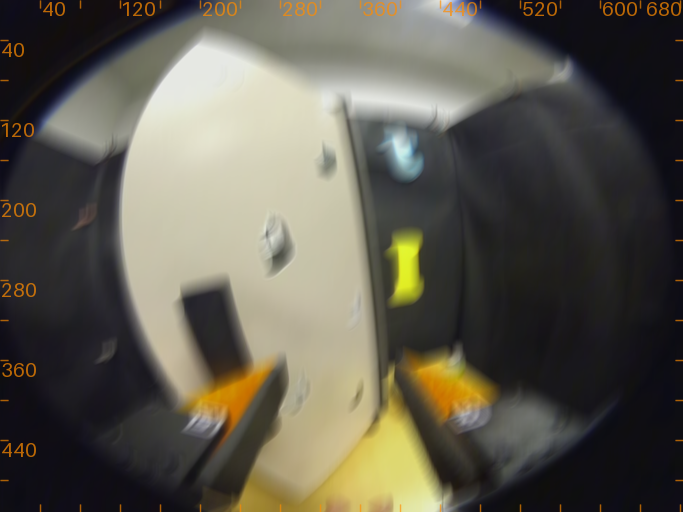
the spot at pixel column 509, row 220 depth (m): 0.800
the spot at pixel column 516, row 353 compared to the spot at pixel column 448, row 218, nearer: spot at pixel column 516, row 353
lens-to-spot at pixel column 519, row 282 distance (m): 0.771
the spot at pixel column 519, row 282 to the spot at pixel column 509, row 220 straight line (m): 0.303
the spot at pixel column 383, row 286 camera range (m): 1.027
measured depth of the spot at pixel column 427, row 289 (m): 1.082
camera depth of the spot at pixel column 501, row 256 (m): 0.867
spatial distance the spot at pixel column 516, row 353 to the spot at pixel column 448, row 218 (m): 0.833
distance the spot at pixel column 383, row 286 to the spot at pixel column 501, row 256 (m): 0.574
